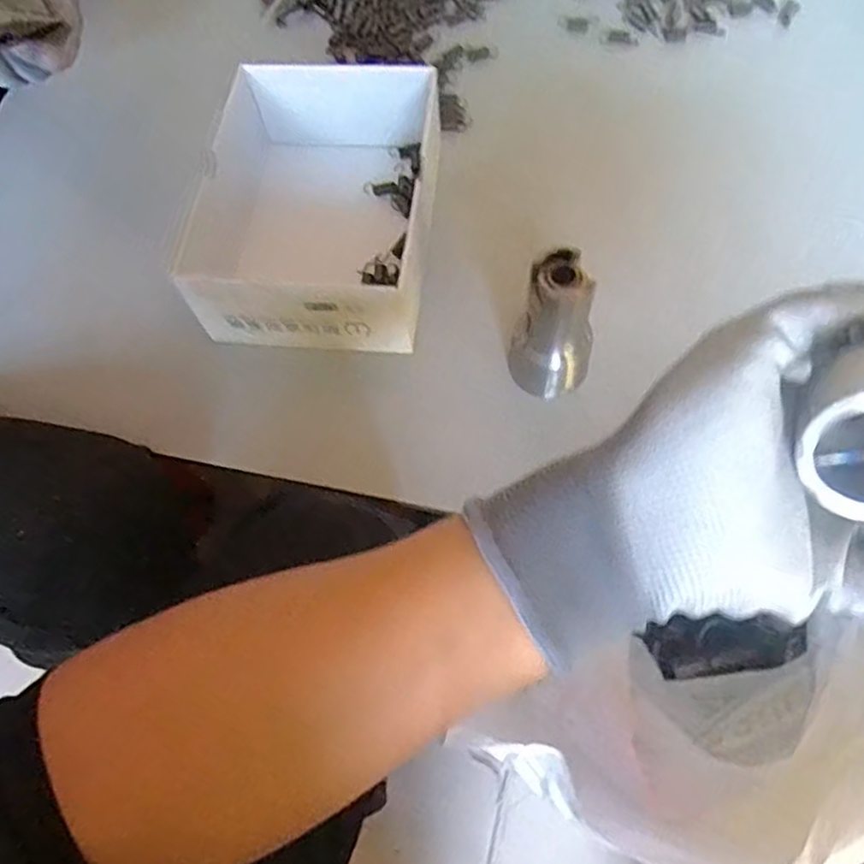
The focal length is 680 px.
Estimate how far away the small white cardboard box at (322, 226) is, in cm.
44.4
